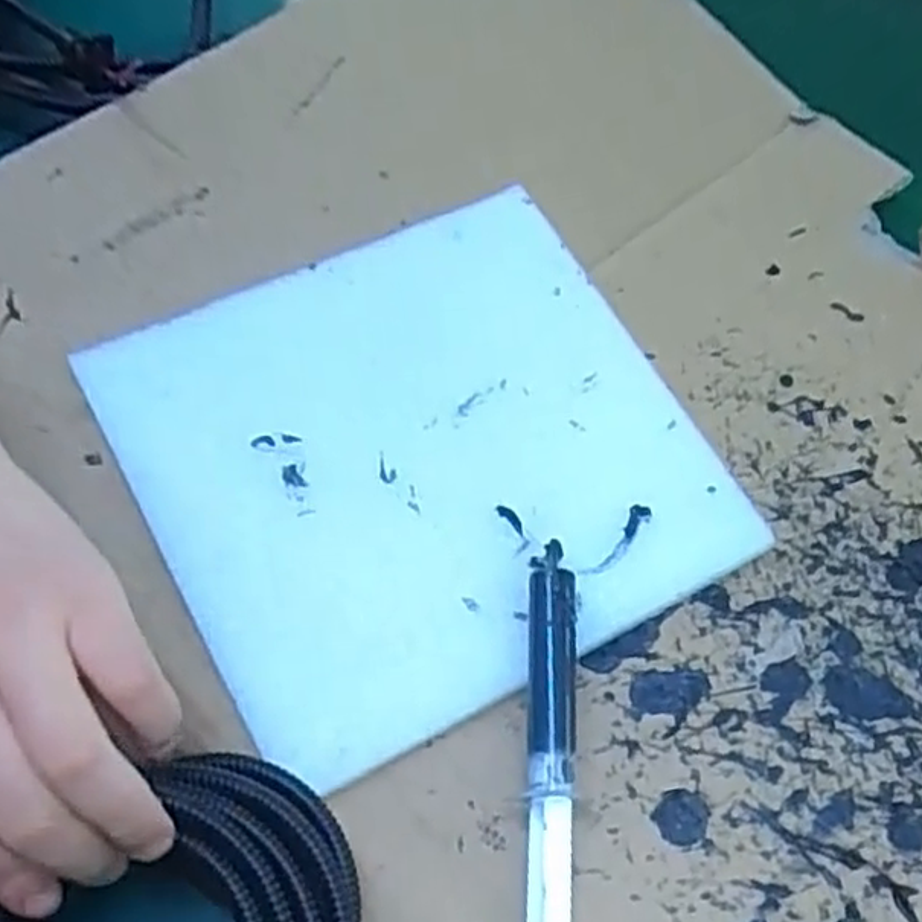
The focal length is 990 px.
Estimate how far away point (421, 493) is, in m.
0.377
